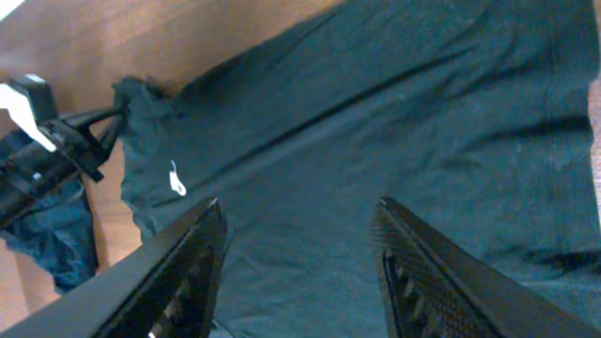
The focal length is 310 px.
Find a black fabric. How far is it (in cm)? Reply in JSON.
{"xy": [409, 101], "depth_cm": 26.4}
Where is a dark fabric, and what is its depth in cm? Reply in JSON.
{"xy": [51, 235], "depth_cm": 60.4}
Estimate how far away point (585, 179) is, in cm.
21.2
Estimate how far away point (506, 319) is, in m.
0.050
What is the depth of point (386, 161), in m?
0.282
